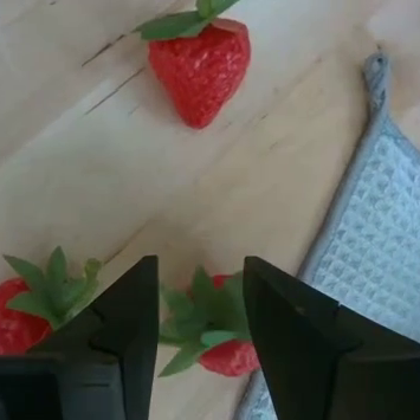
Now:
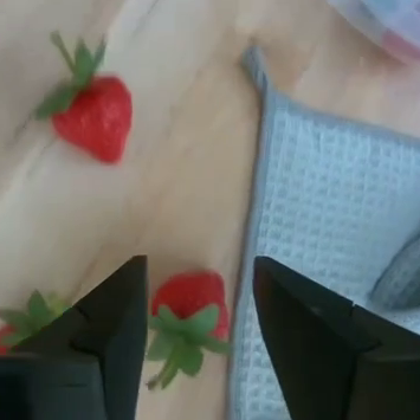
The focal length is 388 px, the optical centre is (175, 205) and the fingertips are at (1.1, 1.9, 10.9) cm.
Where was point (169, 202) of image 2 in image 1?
[237, 197]
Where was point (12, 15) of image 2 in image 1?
out of view
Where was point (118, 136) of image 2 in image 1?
[222, 97]
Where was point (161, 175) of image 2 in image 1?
[241, 162]
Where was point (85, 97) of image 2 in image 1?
[211, 33]
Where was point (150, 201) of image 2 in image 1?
[219, 188]
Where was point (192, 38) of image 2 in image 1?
[322, 20]
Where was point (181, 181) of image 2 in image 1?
[259, 176]
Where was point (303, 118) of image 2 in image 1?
[403, 153]
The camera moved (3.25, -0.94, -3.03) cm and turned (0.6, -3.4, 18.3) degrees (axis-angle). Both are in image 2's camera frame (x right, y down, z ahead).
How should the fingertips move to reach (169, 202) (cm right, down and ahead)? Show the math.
In image 1: (237, 197)
Lens distortion: small
Without the rotation = (237, 197) rotated by (-0.6, 3.4, -18.3) degrees = (255, 178)
Disparity in x = 255 - 169 = 86 px
Pixels from centre = 255 - 175 = 80 px
Depth = (focal length × move right - pixels from centre × move ahead) / disparity = (388 × 3.25 - 80 × (-3.03)) / 86 = (1261 - (-242.4)) / 86 = 1503.4 / 86 = 17.5 cm
Right of the camera = (x - centre x) × depth / focal length = (169 - 175) × 17.5 / 388 = -0.3 cm
Down from the camera = (y - centre y) × depth / focal length = (202 - 205) × 17.5 / 388 = -0.1 cm
From the fingertips = (right, down, depth) - fingertips = (-0.3, -0.1, 17.5) - (1.1, 1.9, 10.9) = (-1.4, -2.0, 6.6) cm
If I closed now, would that point be between the fingertips? no
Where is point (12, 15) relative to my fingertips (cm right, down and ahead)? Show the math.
In image 1: out of view, so can't triangulate
Depth ≈ 15.7 cm
Right of the camera ≈ -6.7 cm
Down from the camera ≈ -7.8 cm
From the fingertips = (right, down, depth) - fingertips = (-6.7, -7.8, 15.7) - (1.1, 1.9, 10.9) = (-7.8, -9.7, 4.8) cm
If I closed now, would that point be between the fingertips? no
